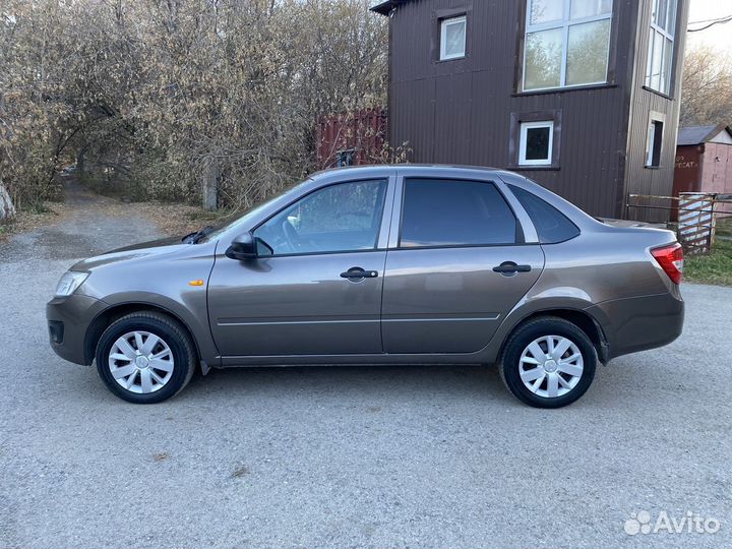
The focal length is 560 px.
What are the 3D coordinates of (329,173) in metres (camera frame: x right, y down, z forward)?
(-0.27, -0.76, 4.26)

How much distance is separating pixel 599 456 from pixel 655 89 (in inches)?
435

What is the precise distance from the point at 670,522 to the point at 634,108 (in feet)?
33.3

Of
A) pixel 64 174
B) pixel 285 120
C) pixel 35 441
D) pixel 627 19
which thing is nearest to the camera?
pixel 35 441

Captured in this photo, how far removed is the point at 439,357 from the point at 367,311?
2.09 feet

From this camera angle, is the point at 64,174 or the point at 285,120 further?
the point at 64,174

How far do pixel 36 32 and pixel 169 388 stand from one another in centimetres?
1279

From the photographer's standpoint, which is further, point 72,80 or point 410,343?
point 72,80

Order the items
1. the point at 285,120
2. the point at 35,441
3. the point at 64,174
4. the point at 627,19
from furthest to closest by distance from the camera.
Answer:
the point at 64,174 > the point at 285,120 > the point at 627,19 > the point at 35,441

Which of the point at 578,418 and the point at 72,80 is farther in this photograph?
the point at 72,80

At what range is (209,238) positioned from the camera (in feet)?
13.6

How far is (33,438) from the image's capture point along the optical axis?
3.57 metres

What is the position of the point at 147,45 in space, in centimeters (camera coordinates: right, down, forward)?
(-484, -509, 1255)

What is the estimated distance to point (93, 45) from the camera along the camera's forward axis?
586 inches

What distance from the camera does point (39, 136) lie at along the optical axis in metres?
13.9

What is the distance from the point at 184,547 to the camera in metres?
2.55

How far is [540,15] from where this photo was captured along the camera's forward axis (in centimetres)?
1173

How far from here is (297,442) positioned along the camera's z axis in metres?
3.54

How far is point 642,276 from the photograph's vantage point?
12.9 feet

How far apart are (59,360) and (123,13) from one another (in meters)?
12.7

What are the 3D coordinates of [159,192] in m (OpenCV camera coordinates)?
(-7.37, -2.91, 20.11)

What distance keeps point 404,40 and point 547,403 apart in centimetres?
1203

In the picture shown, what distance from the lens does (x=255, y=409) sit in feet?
13.2
